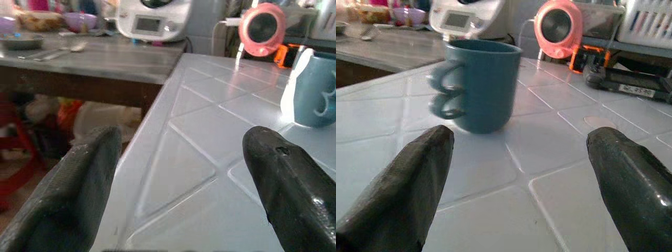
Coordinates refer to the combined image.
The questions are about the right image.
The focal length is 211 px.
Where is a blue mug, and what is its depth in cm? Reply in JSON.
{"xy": [479, 85], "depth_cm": 19.4}
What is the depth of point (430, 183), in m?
0.073
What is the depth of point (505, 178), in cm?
17.9
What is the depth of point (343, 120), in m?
0.229
